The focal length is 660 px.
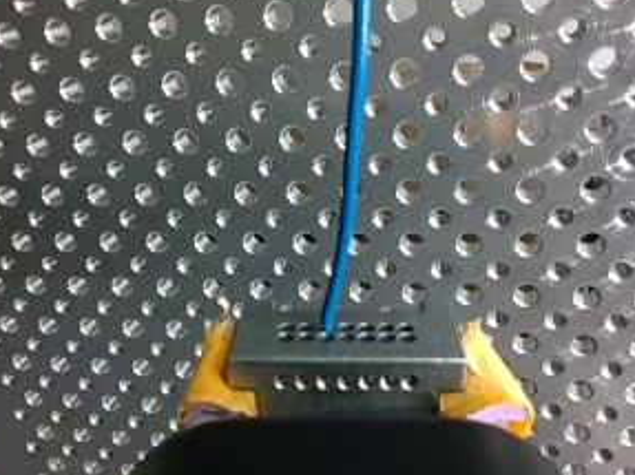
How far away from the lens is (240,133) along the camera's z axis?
0.24 meters

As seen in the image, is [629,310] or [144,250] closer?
[629,310]

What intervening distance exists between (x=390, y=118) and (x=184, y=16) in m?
0.08

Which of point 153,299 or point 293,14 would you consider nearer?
point 293,14

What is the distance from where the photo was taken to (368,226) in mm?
240

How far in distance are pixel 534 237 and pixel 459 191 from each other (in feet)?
0.10

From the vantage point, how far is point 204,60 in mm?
229

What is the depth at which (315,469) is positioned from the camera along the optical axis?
0.245 ft

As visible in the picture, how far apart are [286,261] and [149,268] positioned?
0.06 m

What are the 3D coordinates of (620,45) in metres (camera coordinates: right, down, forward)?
(0.090, -0.057, 0.198)

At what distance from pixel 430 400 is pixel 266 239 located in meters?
0.14

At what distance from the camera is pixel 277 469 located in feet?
0.24

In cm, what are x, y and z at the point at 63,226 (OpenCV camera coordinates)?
(-10.2, -0.4, 27.1)

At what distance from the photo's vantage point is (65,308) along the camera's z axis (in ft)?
0.96

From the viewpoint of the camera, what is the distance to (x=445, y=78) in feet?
0.70

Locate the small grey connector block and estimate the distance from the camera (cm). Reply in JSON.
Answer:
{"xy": [346, 345], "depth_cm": 11.8}

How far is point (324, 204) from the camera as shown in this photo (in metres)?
0.24

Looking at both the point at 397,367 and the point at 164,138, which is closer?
the point at 397,367
